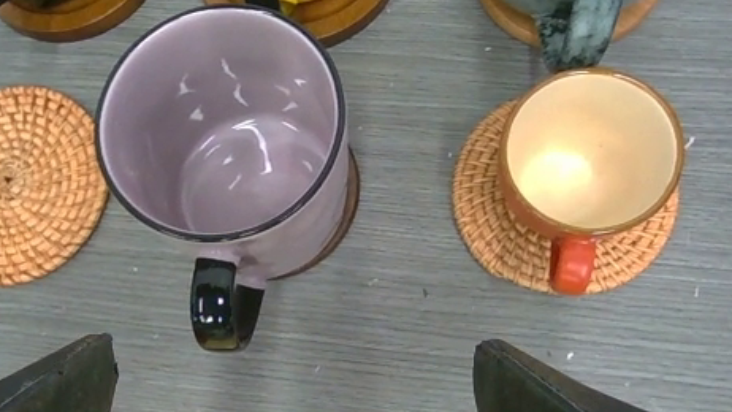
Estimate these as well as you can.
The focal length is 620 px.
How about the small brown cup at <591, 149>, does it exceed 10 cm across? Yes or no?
No.
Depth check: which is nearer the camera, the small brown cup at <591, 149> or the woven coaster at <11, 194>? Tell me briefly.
The small brown cup, by the look of it.
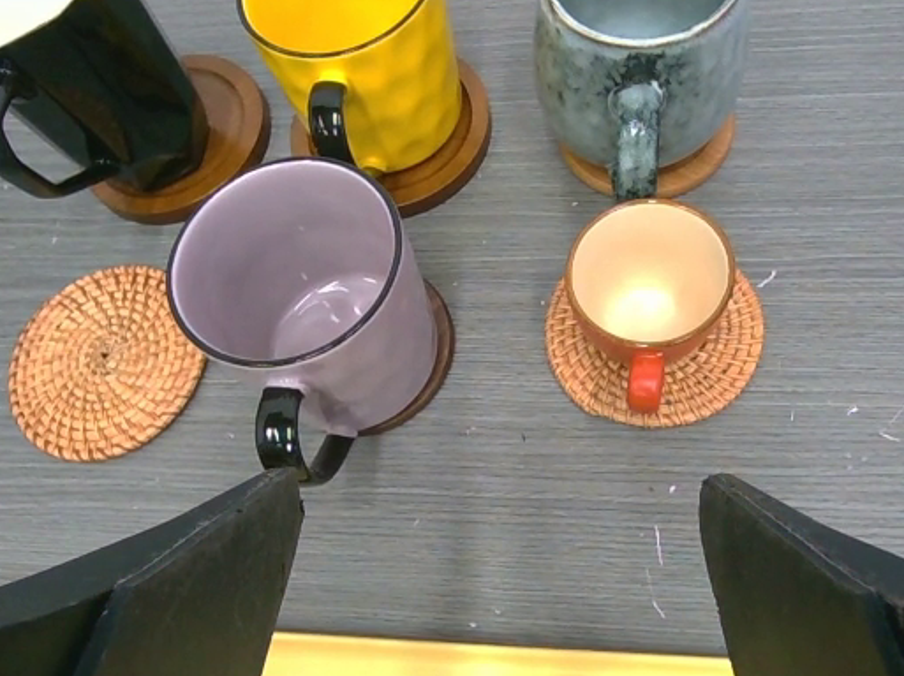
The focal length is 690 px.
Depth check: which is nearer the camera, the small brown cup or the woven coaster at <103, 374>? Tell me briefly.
The small brown cup, by the look of it.
